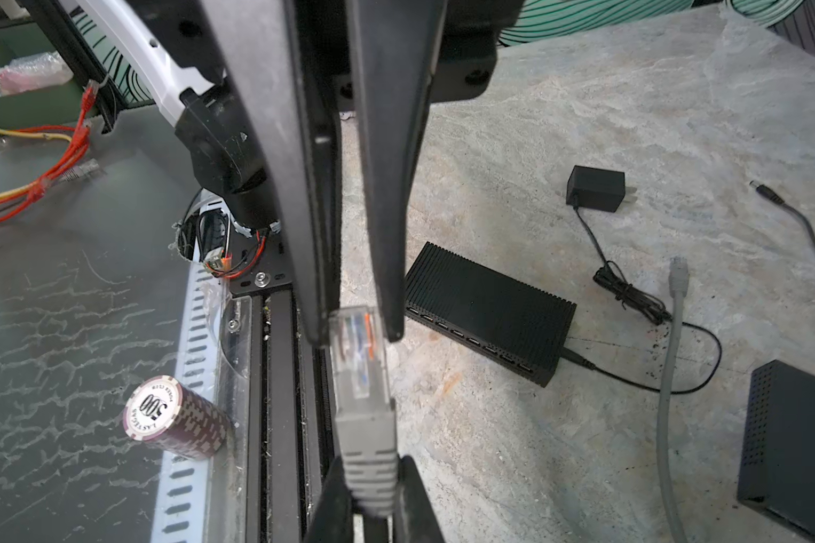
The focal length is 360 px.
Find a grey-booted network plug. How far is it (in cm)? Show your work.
Position in the image: (358, 364)
Edges: (356, 307), (372, 514)
Apparent span = sqrt((372 - 356)**2 + (514 - 307)**2) = 208 px
Actual span ~ 4.3 cm
Distance = focal length * actual span / apparent span = 360 * 4.3 / 208 = 7.4 cm
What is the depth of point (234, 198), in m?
0.359
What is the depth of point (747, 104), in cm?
45.5
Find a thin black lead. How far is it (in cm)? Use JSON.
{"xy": [642, 386], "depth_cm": 27.5}
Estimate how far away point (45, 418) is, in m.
0.316
